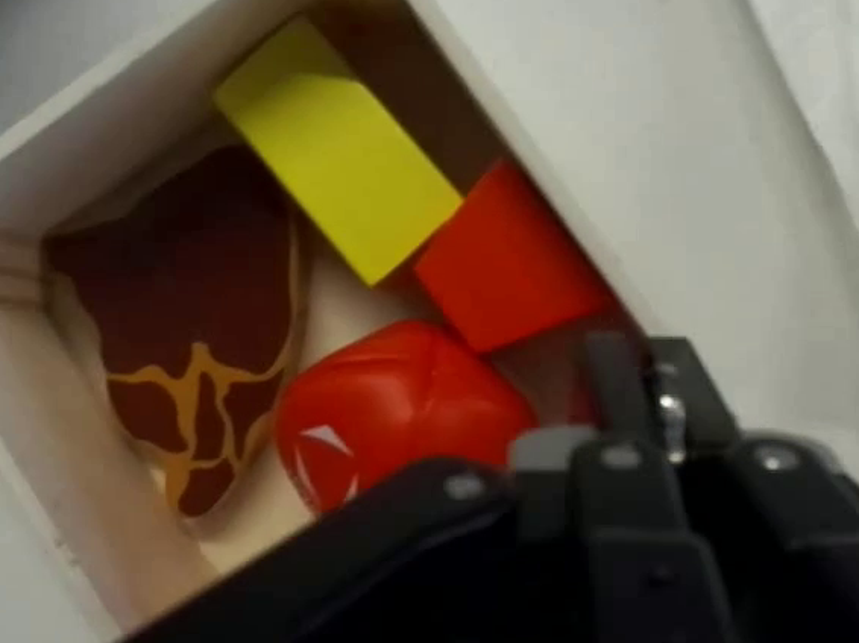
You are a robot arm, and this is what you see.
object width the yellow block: 2.9 centimeters
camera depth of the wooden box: 25.7 centimeters
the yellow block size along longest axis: 6.0 centimeters
